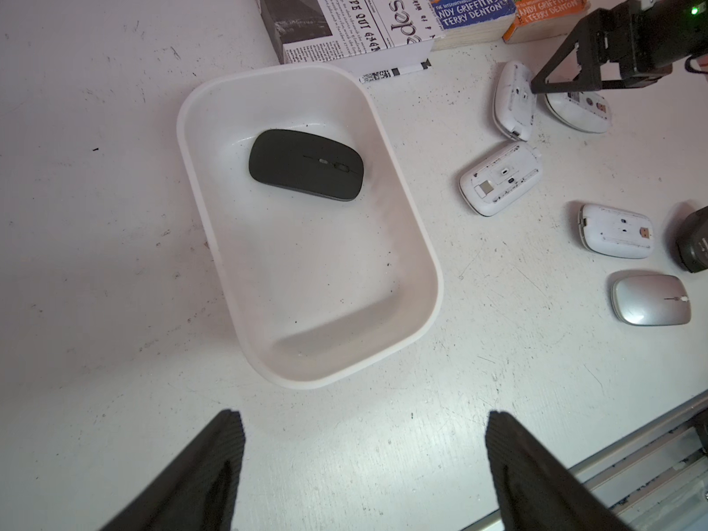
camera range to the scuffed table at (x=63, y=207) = 10.8 in
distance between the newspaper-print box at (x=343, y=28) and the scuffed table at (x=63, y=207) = 12.1 in
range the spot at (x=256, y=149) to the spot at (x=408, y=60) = 8.3 in
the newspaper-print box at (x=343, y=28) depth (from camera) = 12.3 in
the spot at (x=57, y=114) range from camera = 11.4 in
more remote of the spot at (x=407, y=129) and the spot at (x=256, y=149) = The spot at (x=407, y=129)
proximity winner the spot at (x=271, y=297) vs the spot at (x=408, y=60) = The spot at (x=271, y=297)
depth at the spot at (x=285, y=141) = 11.5 in
